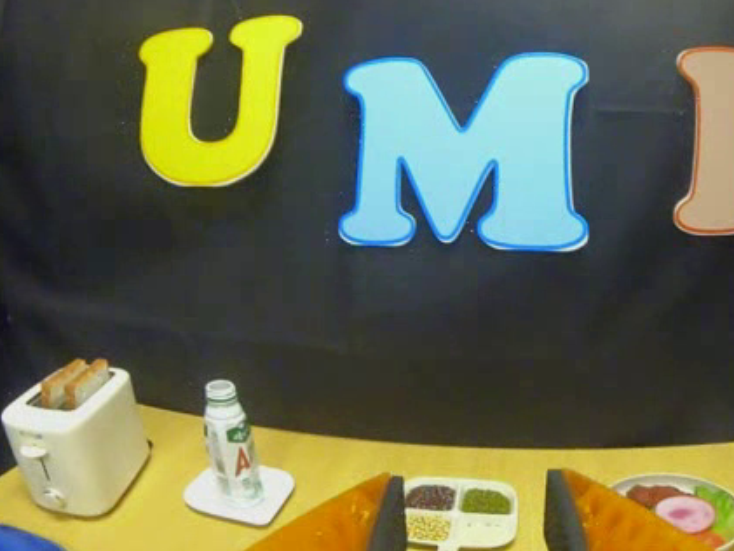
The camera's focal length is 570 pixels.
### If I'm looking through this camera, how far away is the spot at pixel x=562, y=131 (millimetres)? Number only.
768

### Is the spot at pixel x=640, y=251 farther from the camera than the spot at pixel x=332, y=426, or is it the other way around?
spot at pixel x=332, y=426

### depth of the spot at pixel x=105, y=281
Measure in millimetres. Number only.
1042

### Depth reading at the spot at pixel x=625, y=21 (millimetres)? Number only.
723

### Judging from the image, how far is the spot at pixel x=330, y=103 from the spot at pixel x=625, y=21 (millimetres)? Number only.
484

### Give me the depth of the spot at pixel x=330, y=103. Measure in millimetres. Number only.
863

